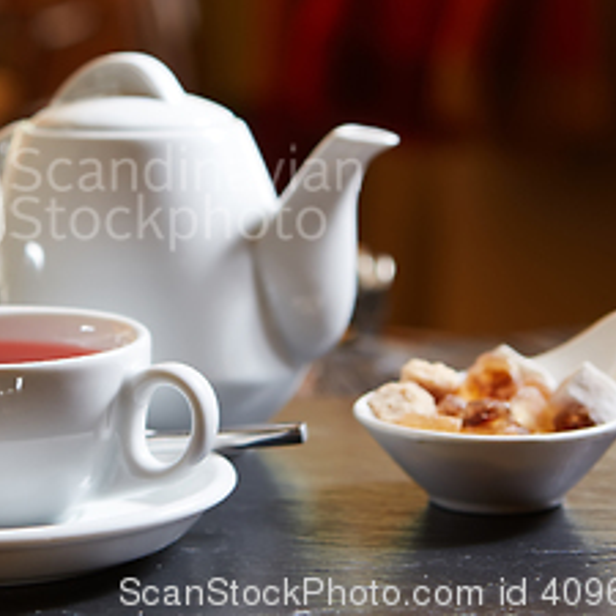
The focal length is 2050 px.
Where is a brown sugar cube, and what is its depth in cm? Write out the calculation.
Location: (505, 376)
Endpoints: (469, 376), (551, 376)
Span in pixels = 551 - 469 = 82 px
True span ≈ 2.9 cm
Depth = focal length · true span / span in pixels = 2050 · 2.9 / 82 = 72.5 cm
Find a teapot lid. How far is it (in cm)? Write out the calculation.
Location: (130, 99)
Endpoints: (53, 99), (234, 116)
Span in pixels = √((234 - 53)² + (116 - 99)²) = 182 px
True span ≈ 6.9 cm
Depth = focal length · true span / span in pixels = 2050 · 6.9 / 182 = 77.7 cm
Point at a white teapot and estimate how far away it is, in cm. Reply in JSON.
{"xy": [165, 228], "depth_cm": 75.2}
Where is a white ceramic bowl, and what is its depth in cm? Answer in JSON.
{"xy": [518, 455], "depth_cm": 67.4}
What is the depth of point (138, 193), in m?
0.755
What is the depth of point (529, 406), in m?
0.706
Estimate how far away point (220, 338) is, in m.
0.750
